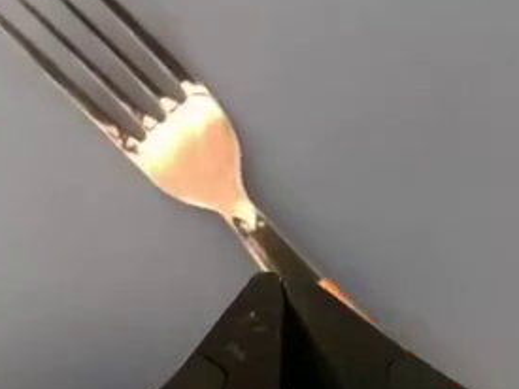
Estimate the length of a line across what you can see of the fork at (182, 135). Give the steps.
Real size: about 2.3 cm
Edge pixels: (144, 174), (216, 102)
Size in pixels = sqrt((216 - 144)^2 + (174 - 102)^2) = 102 px
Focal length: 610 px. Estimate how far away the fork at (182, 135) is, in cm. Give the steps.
Distance from the camera = focal length * real size / size in pixels = 610 * 2.3 / 102 = 13.8 cm
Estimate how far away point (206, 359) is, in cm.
7.2
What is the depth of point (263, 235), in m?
0.137
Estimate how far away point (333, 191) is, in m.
0.139
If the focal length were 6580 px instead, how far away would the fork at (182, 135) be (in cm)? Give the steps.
Distance from the camera = focal length * real size / size in pixels = 6580 * 2.3 / 102 = 148.4 cm
